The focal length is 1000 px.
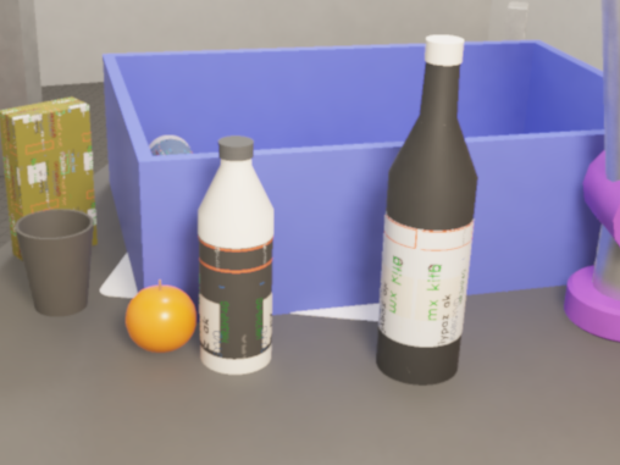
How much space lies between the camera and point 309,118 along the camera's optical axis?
134.8 cm

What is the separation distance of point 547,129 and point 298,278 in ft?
1.775

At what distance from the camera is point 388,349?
893 millimetres

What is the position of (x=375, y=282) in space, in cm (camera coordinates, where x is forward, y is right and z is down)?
(102.0, 6.6, 5.1)

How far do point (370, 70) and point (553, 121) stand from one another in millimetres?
257

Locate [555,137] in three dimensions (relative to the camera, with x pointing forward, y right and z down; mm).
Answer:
(1008, 247, -96)

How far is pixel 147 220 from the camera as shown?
0.927 m

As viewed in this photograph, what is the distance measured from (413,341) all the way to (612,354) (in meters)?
0.213

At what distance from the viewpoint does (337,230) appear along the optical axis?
38.74 inches

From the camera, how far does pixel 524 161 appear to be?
1.009 meters

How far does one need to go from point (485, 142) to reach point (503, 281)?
16.2 cm

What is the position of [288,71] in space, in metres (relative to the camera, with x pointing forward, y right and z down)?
(1.313, -0.028, -0.210)

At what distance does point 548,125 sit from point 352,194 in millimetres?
501

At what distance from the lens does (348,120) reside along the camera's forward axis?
1.363m

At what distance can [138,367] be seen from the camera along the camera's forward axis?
904 millimetres

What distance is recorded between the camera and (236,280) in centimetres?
86.2

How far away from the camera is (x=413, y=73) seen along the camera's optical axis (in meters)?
1.361
